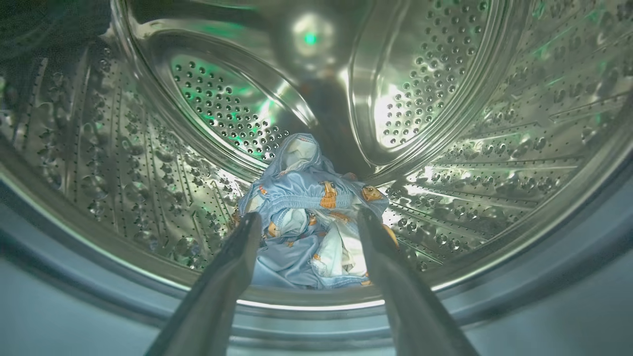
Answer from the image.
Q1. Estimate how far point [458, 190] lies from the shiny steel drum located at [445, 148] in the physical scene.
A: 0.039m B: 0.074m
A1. B

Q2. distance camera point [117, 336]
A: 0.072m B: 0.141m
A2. B

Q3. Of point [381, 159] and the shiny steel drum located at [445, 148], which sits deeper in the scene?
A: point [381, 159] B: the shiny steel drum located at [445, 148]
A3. A

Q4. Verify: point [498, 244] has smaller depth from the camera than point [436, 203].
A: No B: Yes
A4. B

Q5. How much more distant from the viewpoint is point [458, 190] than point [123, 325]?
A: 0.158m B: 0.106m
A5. A

